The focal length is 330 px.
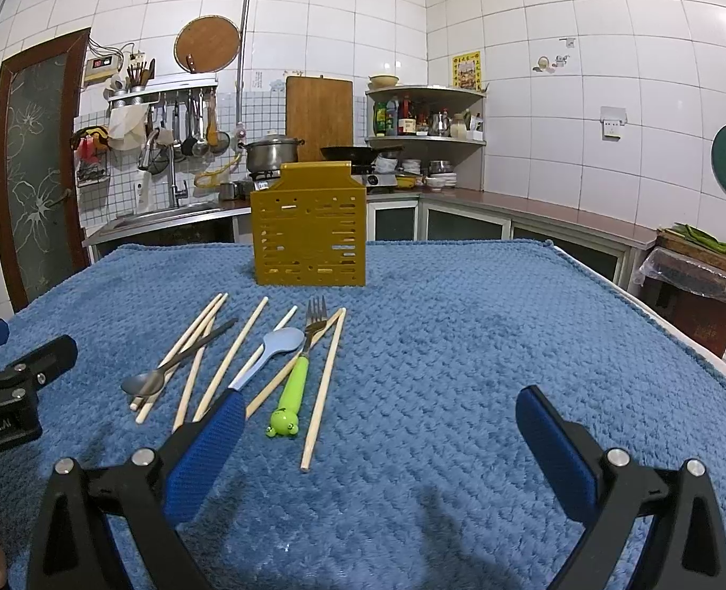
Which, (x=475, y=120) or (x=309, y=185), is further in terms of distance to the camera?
(x=475, y=120)

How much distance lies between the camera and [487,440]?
191 mm

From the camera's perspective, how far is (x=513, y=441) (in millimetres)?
189

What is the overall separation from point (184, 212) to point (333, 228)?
3.719 feet

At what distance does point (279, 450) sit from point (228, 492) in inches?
1.79

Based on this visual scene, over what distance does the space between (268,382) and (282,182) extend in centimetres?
31.7

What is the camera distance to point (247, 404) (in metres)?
0.23

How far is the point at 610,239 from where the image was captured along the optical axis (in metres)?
0.82

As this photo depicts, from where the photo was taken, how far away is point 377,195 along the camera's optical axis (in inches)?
58.03

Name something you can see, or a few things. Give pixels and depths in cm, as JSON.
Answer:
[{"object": "corner shelf", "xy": [426, 114], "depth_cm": 182.0}, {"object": "metal spoon", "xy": [145, 383], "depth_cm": 21.3}, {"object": "pale blue spoon", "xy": [280, 342], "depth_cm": 29.5}, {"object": "blue textured cloth", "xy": [485, 326], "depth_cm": 33.4}, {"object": "green frog handle", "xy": [293, 390], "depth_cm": 22.7}, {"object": "gold perforated utensil holder", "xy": [309, 228], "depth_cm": 41.0}]

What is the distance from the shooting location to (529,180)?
1.59 metres

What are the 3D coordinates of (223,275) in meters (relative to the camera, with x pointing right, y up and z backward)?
(-0.215, 0.030, -0.471)

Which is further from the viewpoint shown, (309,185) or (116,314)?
(309,185)

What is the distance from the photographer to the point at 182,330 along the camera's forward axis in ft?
1.05

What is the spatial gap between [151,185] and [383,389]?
1676 millimetres

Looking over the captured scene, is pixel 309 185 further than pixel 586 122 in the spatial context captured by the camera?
No

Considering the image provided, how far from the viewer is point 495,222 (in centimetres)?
122.5

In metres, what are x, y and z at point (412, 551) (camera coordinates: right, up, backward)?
(0.023, -0.128, -0.124)
